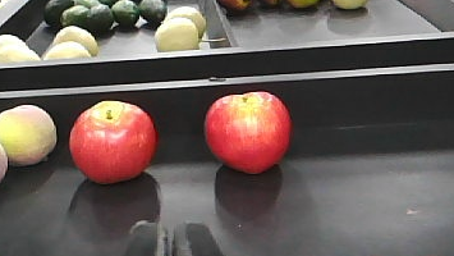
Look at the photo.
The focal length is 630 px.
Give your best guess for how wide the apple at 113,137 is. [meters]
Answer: 0.099
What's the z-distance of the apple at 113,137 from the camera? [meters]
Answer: 0.696
